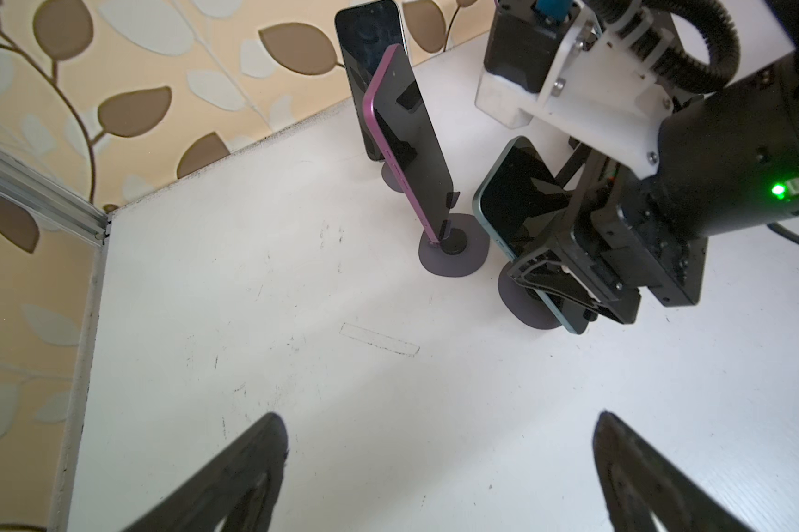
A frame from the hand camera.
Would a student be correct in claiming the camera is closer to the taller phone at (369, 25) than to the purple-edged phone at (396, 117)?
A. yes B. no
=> B
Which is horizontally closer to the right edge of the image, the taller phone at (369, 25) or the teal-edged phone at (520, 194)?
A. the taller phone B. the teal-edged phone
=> B
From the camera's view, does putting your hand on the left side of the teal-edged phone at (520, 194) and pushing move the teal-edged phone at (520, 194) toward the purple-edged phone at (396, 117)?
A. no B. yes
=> A
